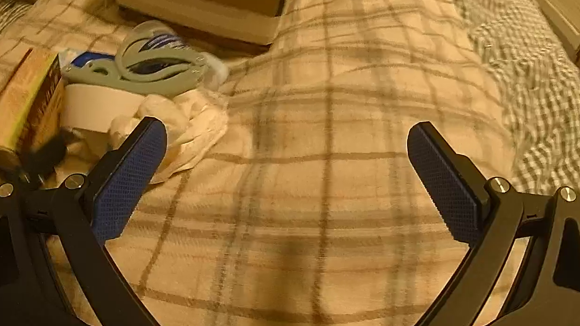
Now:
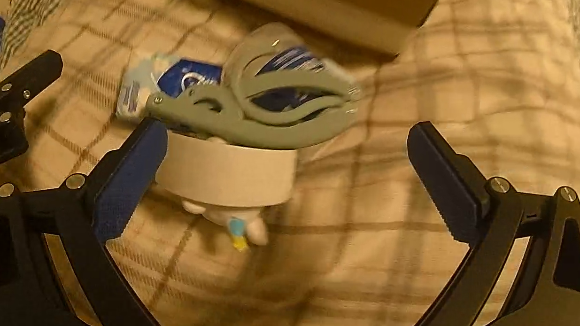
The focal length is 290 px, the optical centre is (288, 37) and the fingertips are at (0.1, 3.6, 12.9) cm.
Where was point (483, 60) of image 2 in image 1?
[345, 38]
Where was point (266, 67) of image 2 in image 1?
[142, 48]
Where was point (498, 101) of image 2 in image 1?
[355, 66]
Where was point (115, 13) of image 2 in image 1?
[44, 30]
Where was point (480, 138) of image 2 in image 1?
[317, 88]
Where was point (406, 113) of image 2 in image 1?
[263, 83]
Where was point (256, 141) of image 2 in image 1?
[122, 88]
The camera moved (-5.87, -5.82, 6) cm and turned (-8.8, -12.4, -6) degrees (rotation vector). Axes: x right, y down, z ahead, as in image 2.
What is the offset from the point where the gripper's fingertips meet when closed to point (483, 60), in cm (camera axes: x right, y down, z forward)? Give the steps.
Match in image 1: (345, 38)
Lens distortion: too large to triangulate
Depth by eye ≈ 23.6 cm
Right of the camera ≈ 18.9 cm
Down from the camera ≈ 2.3 cm
Offset = (right, down, depth) - fingertips = (18.9, 2.3, 23.6) - (0.1, 3.6, 12.9) = (18.8, -1.3, 10.7) cm
Between the fingers? no
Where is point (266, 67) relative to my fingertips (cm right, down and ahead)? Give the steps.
Match in image 1: (142, 48)
Lens distortion: large, but it mostly cancels out here
Without the rotation = (142, 48) rotated by (8.8, 12.4, 6) degrees = (215, -7)
Parallax in y = -7 - 67 = -74 px
Pixels from centre = -7 - 37 = -44 px
Depth = (focal length × move down - pixels from centre × move ahead) / parallax = (290 × (-5.82) - (-44) × 6) / (-74) = (-1687.8 - (-264)) / (-74) = -1423.8 / (-74) = 19.2 cm
Right of the camera = (x - centre x) × depth / focal length = (266 - 288) × 19.2 / 290 = -1.5 cm
Down from the camera = (y - centre y) × depth / focal length = (67 - 37) × 19.2 / 290 = 2.0 cm
Offset = (right, down, depth) - fingertips = (-1.5, 2.0, 19.2) - (0.1, 3.6, 12.9) = (-1.6, -1.6, 6.3) cm
Between the fingers? no
